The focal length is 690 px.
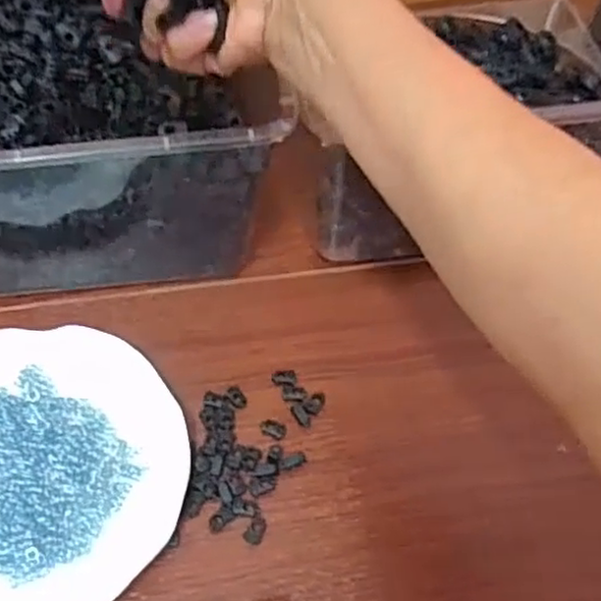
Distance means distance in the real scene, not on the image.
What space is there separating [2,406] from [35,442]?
3.6 cm

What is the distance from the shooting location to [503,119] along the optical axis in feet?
0.996

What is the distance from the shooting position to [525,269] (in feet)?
0.937

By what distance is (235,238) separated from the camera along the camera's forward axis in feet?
1.486

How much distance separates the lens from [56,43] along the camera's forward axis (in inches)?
19.74

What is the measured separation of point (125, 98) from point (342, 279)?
210mm

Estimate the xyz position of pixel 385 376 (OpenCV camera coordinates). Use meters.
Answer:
(0.051, 0.050, 0.451)

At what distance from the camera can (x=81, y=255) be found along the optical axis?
0.444 m

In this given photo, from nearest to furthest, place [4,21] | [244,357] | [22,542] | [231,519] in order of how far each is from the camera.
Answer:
[22,542] → [231,519] → [244,357] → [4,21]

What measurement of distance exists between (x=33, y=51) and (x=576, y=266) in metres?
0.405

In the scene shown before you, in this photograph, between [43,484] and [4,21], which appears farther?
[4,21]

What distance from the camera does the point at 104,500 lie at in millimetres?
381

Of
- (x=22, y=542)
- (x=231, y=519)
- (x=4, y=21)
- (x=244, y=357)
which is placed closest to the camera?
(x=22, y=542)

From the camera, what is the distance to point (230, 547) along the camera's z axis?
15.25 inches

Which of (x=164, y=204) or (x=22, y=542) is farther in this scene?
(x=164, y=204)

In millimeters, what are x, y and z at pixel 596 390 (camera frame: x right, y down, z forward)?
(103, 34, 267)

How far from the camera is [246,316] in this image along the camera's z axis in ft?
1.550

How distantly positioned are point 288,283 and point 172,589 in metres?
0.219

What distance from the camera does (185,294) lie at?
0.486 meters

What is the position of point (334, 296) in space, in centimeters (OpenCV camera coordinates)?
(2.0, -0.1, 48.3)

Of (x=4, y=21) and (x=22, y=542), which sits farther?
(x=4, y=21)

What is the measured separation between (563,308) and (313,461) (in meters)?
0.193

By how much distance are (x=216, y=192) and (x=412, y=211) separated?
0.148 meters
